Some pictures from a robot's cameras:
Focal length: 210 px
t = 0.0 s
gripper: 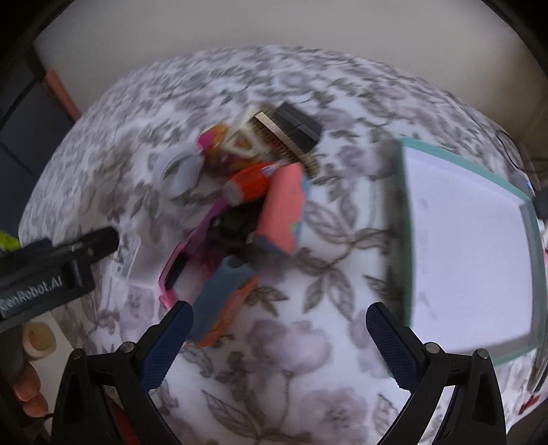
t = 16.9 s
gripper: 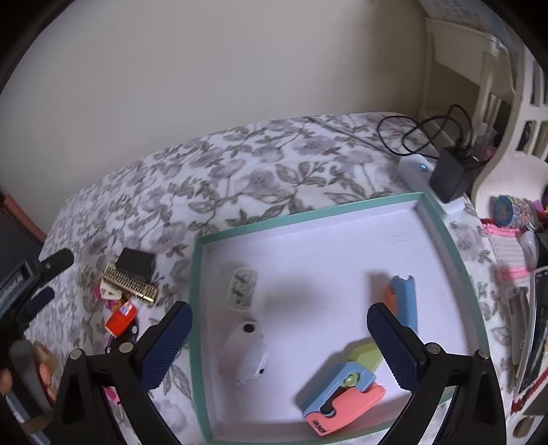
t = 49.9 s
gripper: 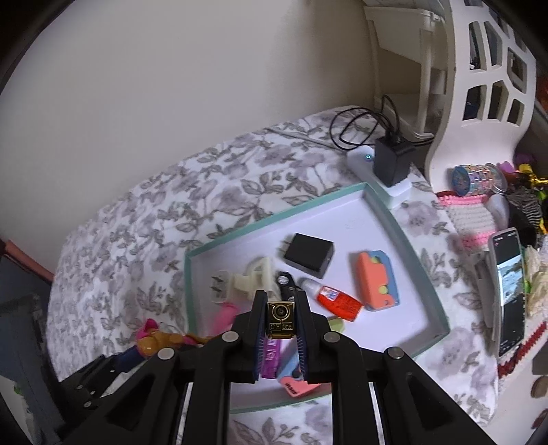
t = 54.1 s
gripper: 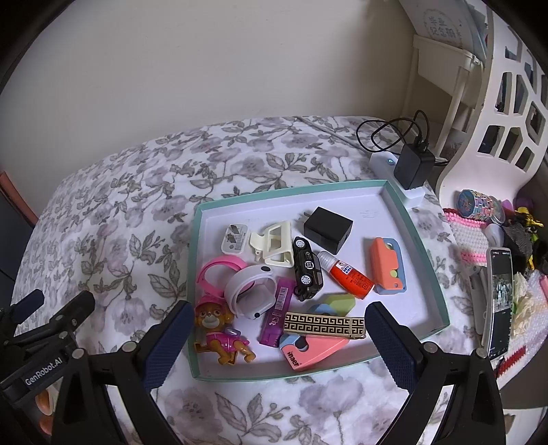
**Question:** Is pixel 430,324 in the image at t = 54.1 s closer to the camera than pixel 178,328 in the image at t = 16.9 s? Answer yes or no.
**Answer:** no

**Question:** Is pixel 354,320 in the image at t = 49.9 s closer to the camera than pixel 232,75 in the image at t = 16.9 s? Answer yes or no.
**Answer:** yes

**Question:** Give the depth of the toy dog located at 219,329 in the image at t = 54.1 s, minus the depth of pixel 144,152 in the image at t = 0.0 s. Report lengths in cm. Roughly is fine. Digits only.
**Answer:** -4

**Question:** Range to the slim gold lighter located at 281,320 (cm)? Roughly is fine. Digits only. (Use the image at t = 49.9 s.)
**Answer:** 10

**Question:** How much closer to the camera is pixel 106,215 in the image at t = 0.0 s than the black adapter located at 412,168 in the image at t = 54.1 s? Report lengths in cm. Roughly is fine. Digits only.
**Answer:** 4

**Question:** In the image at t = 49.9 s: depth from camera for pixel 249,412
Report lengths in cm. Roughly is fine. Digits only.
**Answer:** 19

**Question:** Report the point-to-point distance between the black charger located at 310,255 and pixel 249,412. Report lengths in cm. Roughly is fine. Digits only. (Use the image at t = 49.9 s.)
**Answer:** 21

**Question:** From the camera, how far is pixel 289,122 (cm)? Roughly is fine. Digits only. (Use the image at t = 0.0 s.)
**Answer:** 17

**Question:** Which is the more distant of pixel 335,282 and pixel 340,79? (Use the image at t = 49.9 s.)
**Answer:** pixel 340,79

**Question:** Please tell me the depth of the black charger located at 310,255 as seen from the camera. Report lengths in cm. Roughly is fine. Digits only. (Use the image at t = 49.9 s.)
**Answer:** 24

